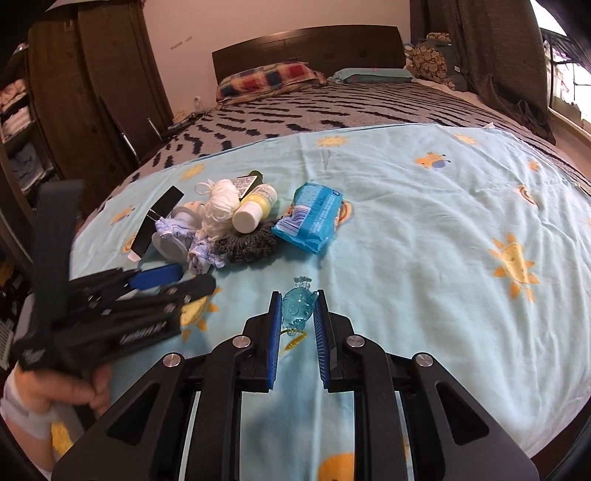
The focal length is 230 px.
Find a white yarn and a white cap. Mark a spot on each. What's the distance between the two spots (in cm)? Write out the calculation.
White yarn: pixel (218, 211), depth ~ 20.3 cm
White cap: pixel (247, 218), depth ~ 19.4 cm
Gap in the image plane ~ 3.1 cm
Depth gap = 20.3 - 19.4 = 0.9 cm
Distance = sqrt(gap in the image plane**2 + depth gap**2) = sqrt(3.1**2 + 0.9**2) = 3.2 cm
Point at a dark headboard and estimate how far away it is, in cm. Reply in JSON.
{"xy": [329, 49], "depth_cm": 121.8}
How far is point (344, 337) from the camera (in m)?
0.081
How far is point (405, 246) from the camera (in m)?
0.169
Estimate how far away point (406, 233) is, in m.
0.179
